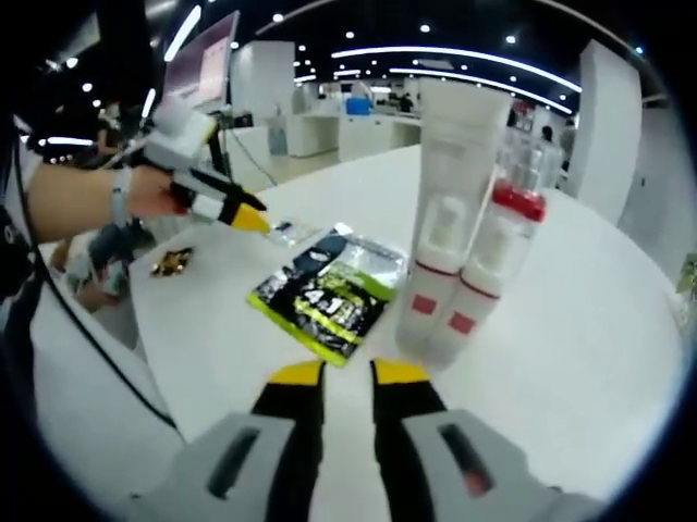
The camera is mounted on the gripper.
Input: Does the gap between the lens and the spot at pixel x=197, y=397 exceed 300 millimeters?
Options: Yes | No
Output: No
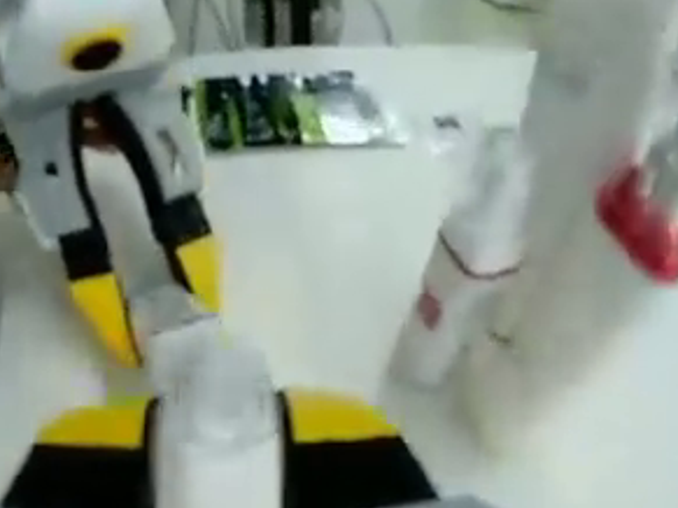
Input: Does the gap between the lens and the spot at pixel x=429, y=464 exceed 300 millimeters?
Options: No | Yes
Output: No
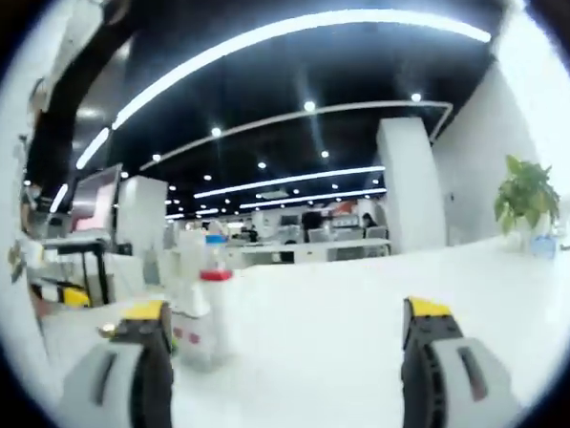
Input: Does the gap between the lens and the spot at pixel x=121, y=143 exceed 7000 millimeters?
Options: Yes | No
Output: No
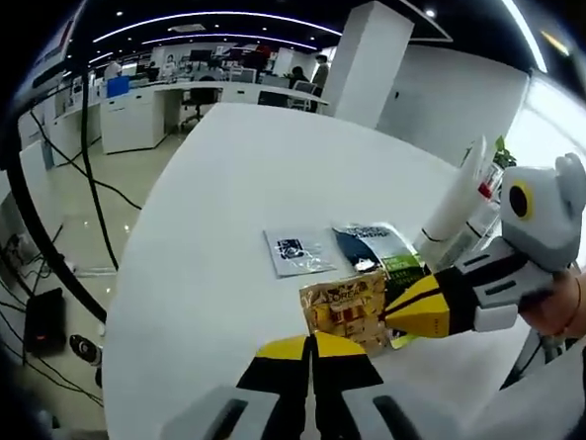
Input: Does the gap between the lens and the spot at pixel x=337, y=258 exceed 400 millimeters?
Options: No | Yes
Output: No
